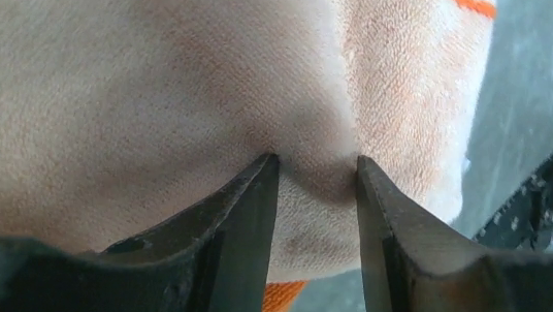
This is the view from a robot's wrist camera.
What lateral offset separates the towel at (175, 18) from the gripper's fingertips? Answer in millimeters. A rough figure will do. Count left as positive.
+35

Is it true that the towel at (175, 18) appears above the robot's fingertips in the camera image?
yes

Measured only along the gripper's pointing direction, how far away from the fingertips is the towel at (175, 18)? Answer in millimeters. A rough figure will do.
11

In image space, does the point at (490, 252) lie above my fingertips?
no

